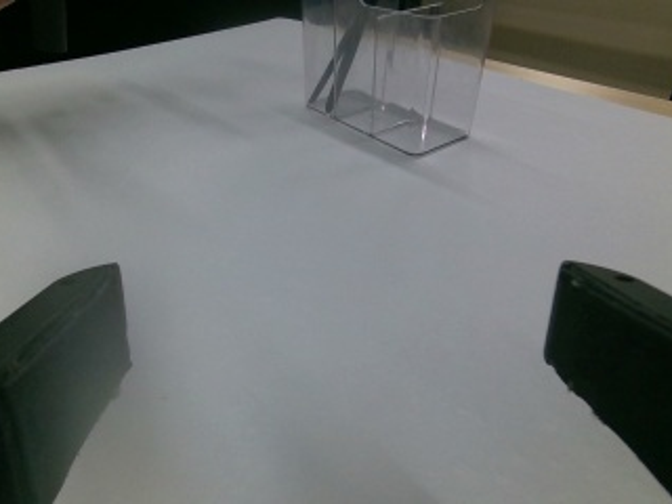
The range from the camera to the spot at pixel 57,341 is 2.4 inches.
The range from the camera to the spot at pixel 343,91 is 13.1 inches.
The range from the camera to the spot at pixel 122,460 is 5.5 inches.
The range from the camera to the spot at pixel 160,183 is 11.0 inches.
